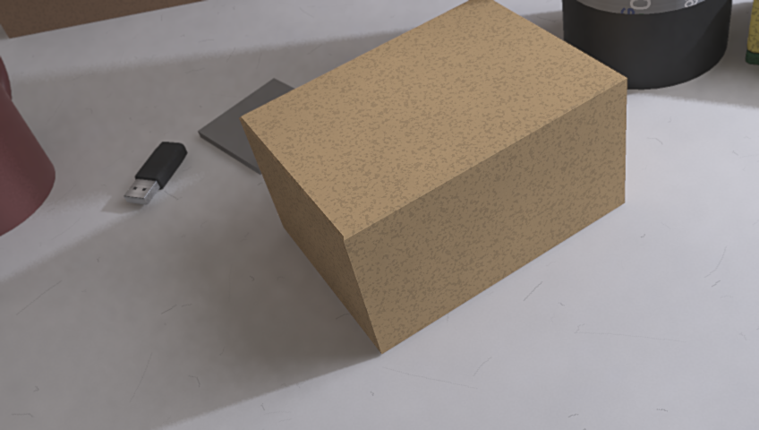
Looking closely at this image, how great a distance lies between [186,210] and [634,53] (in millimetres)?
214

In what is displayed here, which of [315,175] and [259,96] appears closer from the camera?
[315,175]

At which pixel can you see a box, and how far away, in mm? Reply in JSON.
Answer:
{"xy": [442, 162], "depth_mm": 265}

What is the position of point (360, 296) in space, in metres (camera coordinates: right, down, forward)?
(-0.007, 0.028, 0.273)

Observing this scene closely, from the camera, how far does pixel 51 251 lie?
37.1cm

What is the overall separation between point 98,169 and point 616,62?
0.258 meters

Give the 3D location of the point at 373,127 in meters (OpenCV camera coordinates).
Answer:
(-0.002, -0.031, 0.286)

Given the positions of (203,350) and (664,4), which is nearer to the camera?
(203,350)

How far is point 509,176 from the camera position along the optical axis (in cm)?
27.5

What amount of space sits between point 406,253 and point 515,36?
10.0 centimetres

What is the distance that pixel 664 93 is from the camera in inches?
14.30

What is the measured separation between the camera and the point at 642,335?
0.277 metres

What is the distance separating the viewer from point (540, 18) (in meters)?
0.426

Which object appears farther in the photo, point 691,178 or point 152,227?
point 152,227

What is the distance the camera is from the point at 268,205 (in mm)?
363

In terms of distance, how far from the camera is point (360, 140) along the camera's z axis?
282 mm

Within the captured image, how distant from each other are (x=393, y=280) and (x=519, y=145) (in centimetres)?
6.2

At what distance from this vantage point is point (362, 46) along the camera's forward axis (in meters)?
0.441
